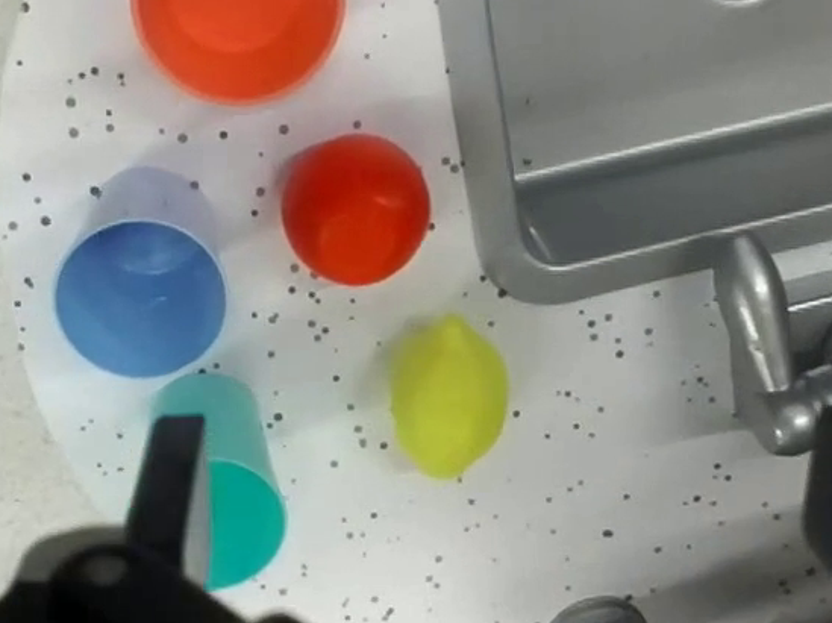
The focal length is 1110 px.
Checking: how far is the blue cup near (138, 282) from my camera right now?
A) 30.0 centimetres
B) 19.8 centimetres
A
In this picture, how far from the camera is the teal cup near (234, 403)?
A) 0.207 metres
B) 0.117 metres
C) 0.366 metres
C
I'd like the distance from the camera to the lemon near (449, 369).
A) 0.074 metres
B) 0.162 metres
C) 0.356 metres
C
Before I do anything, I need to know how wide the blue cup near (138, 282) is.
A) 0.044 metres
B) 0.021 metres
A
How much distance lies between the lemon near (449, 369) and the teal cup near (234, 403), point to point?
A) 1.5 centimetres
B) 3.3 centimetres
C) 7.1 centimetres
C
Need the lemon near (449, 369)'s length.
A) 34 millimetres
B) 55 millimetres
B
